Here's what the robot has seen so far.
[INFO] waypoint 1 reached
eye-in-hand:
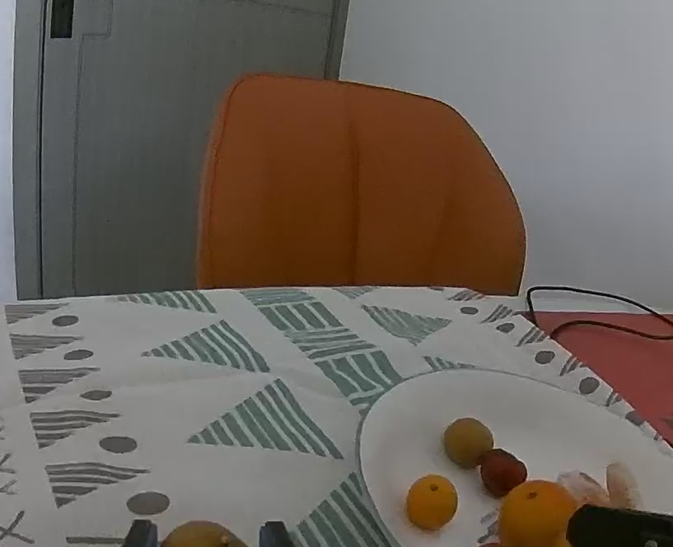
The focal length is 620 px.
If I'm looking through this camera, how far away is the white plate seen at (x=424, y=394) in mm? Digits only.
331
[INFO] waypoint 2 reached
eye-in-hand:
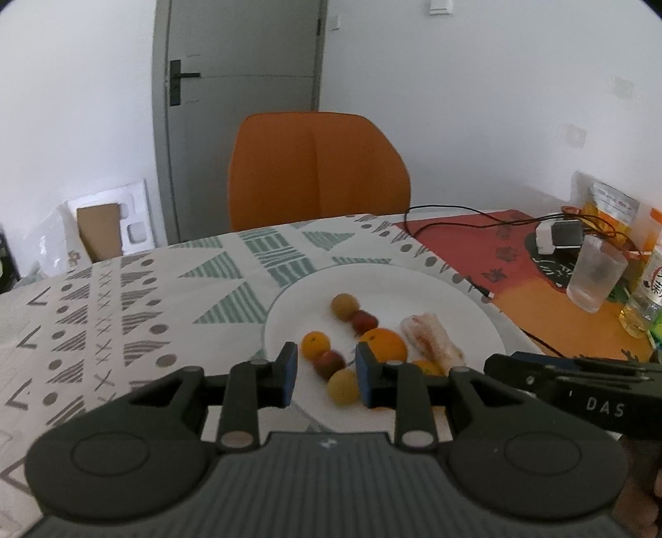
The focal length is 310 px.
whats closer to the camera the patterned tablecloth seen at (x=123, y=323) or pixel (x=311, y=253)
patterned tablecloth seen at (x=123, y=323)
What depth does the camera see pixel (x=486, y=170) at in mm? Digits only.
809
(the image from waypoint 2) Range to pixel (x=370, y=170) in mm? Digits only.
765
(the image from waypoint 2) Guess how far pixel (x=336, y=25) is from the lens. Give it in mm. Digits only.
1194
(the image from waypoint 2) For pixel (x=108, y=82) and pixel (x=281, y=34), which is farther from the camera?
pixel (x=281, y=34)
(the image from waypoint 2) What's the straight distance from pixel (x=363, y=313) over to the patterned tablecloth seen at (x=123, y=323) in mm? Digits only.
246
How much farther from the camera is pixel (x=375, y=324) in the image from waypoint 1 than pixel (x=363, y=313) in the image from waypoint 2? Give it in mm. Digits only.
192
